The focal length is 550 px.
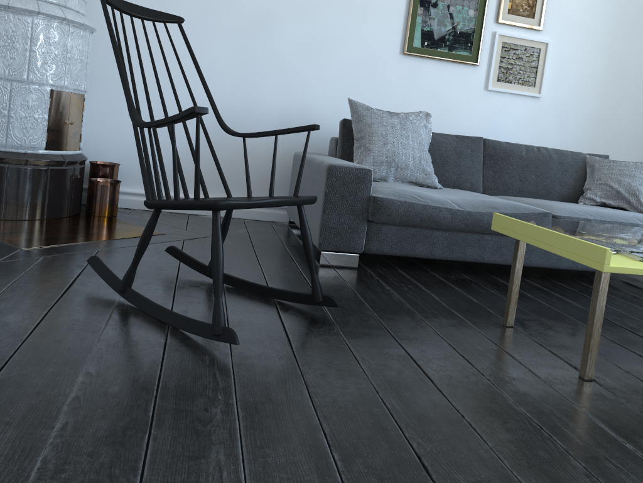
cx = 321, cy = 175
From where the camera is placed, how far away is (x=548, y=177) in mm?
3565

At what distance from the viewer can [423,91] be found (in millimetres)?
3803

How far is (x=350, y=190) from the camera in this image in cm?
256

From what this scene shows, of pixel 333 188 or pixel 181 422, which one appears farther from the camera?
pixel 333 188

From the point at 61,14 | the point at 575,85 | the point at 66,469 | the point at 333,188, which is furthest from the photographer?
the point at 575,85

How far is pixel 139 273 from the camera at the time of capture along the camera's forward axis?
82.4 inches

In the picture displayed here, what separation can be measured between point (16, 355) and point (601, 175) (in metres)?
3.36

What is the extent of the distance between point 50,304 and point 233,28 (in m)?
2.27

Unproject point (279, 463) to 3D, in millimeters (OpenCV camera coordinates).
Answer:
(-78, 528, 1015)

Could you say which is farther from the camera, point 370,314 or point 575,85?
point 575,85

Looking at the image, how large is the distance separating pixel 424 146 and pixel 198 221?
4.65 ft

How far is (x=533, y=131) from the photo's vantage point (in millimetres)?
4005

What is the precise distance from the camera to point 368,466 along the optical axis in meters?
1.04

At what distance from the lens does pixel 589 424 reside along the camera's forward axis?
132cm

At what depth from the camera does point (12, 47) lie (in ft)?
8.71

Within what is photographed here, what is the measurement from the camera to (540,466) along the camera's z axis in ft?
3.65

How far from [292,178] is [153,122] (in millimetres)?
1836

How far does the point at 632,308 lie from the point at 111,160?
2952 mm

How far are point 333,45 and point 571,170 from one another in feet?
5.79

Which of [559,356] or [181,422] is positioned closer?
[181,422]

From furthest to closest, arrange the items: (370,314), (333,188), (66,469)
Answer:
(333,188), (370,314), (66,469)

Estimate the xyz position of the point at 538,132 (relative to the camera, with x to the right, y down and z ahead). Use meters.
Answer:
(1.57, -0.31, 4.01)

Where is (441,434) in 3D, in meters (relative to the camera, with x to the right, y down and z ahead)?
(0.26, 0.56, 1.19)
